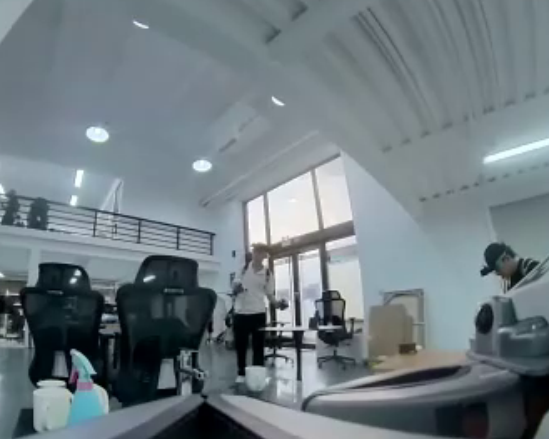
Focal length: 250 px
[INFO] depth at the bottle at (85, 394): 0.29 m.
[INFO] depth at pixel (302, 196): 6.41 m.
[INFO] depth at pixel (179, 316): 1.09 m.
[INFO] depth at pixel (349, 196): 5.28 m.
[INFO] depth at pixel (369, 171): 2.92 m.
[INFO] depth at pixel (194, 119): 5.10 m.
[INFO] Distance (the bottle at (85, 394), pixel (349, 196)): 5.37 m.
[INFO] pixel (204, 89) camera depth: 4.49 m.
